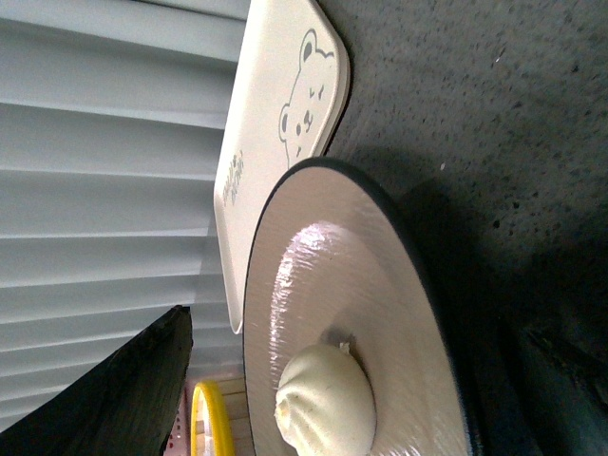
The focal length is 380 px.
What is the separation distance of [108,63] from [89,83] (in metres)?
0.037

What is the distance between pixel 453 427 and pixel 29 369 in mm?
1270

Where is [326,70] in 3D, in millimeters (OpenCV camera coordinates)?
(16, -117, 272)

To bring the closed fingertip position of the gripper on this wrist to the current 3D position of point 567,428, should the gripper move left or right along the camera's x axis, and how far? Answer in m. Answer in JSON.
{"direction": "right", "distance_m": 0.045}

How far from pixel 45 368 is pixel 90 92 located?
0.911 metres

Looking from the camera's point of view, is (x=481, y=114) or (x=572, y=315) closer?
(x=572, y=315)

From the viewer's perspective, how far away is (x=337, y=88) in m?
0.241

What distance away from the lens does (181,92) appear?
546 mm

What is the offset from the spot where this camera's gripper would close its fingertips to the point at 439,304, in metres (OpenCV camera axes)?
(0.029, -0.003, 0.002)

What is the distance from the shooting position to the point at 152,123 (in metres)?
0.603

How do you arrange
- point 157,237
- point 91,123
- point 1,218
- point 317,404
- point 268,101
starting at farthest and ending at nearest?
point 157,237
point 1,218
point 91,123
point 268,101
point 317,404

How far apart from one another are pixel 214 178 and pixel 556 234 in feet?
2.054

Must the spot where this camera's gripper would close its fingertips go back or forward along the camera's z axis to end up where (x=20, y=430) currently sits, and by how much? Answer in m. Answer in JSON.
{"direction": "back", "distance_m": 0.042}

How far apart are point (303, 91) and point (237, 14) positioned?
0.821ft

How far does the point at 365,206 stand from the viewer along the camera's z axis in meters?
0.139

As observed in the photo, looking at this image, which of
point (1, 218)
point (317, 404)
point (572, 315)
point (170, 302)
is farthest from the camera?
point (170, 302)

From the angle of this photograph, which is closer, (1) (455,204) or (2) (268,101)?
(1) (455,204)

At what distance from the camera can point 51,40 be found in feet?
1.536

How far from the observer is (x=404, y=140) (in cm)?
19.1

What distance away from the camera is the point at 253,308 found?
0.905ft

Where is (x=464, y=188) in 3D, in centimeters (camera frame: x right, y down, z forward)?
(6.5, -1.8, 15.4)

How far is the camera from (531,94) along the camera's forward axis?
0.127 meters

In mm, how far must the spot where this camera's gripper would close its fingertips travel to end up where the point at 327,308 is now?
124

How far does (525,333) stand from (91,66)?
0.577 meters

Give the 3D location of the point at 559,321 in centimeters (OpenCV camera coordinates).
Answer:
(8.0, 2.8, 11.8)

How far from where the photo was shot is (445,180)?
0.540 feet

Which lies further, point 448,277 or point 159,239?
point 159,239
